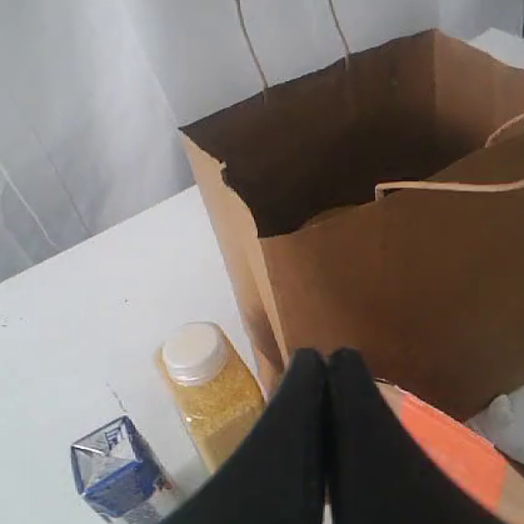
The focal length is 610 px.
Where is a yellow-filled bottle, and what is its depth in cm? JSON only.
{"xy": [214, 388], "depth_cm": 41.5}
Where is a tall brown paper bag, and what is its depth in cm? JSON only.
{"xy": [425, 275], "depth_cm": 37.4}
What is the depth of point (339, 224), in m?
0.315
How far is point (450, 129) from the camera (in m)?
0.489
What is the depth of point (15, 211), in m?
0.826
